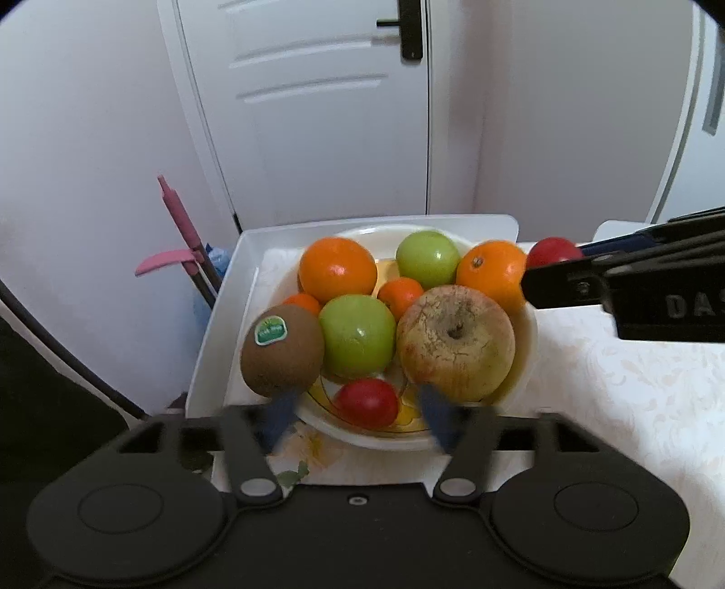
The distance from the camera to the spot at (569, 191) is 0.59 metres.
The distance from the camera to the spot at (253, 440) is 0.08 metres.
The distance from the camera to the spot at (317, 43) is 0.79 metres.
